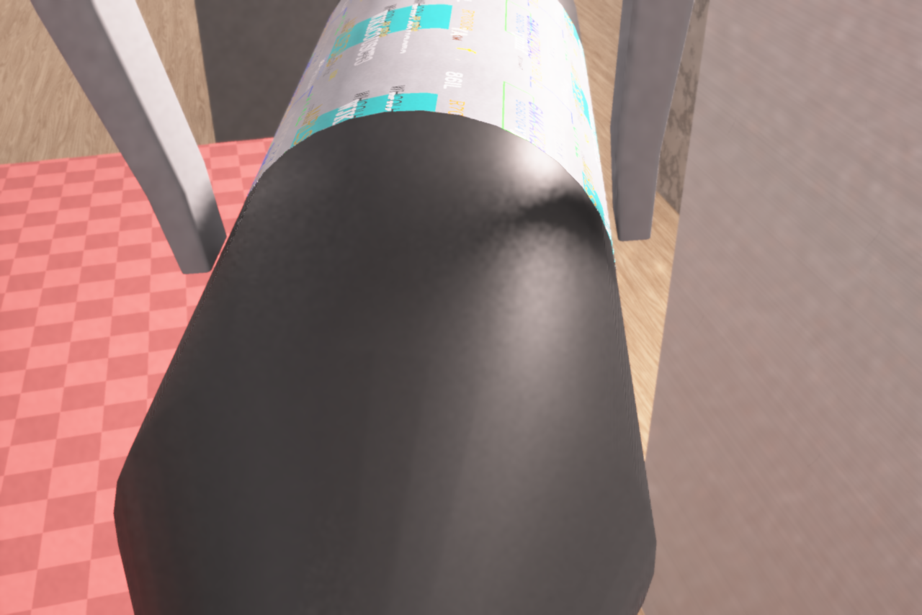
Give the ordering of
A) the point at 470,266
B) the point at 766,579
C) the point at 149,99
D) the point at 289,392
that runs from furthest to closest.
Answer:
the point at 766,579 → the point at 149,99 → the point at 470,266 → the point at 289,392

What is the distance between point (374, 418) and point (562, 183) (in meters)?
0.083

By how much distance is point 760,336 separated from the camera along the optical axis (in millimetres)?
968

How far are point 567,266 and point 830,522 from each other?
81.8cm

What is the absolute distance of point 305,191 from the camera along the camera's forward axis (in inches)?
6.90

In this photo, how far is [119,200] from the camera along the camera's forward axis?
814 millimetres

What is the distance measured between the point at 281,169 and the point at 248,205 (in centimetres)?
1.0

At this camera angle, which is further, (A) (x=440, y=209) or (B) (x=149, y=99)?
(B) (x=149, y=99)

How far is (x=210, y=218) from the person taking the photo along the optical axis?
212 mm

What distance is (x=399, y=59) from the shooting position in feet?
0.712

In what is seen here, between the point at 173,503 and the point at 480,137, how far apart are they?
94 mm

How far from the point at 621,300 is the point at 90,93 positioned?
1.967m

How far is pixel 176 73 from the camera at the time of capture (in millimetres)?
3313

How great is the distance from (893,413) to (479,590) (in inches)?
29.33

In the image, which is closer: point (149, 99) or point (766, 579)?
point (149, 99)

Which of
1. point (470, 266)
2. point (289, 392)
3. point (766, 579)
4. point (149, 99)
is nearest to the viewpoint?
point (289, 392)

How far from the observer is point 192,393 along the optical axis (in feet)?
0.449

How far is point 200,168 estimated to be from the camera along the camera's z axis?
8.19 inches

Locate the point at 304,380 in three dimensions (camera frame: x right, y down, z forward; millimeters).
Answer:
(-21, 10, 130)

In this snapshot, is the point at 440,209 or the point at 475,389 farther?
the point at 440,209

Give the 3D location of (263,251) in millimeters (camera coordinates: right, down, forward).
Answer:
(-34, -9, 163)

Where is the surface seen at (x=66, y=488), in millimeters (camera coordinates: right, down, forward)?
(-215, 99, 524)

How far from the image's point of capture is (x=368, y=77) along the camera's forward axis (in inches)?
8.37
